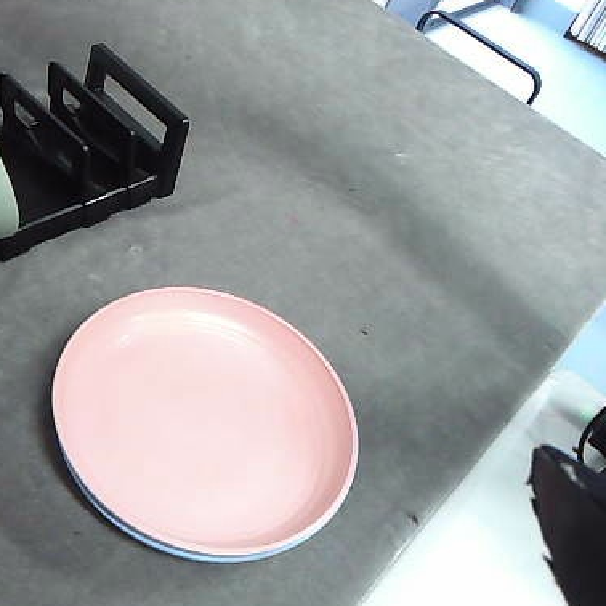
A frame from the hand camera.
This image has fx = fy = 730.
(1) Forward distance along the gripper's pointing direction, fingertips to the pink plate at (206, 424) in cm?
Solution: 32.5 centimeters
(2) Work out how far left or right the pink plate is from the claw. (in cm)
Solution: left: 3.7 centimeters
